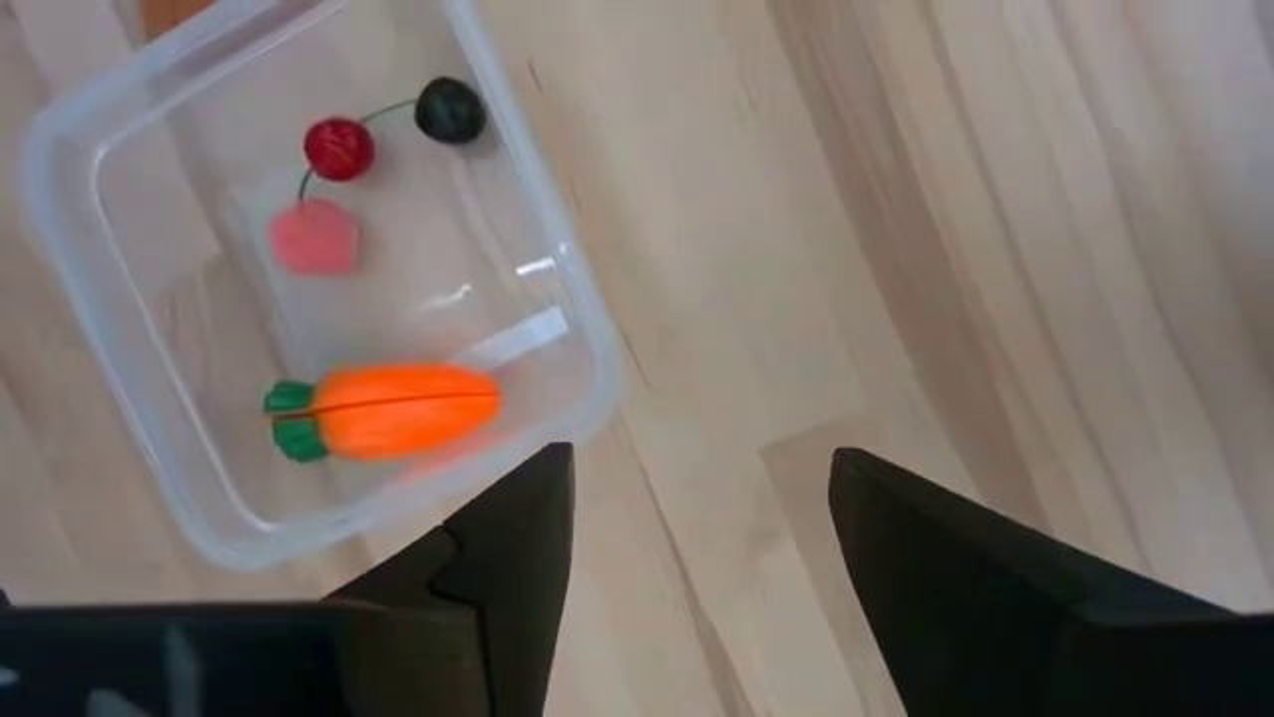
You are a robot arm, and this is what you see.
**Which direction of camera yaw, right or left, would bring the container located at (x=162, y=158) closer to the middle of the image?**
left

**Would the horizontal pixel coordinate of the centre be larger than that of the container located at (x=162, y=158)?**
yes

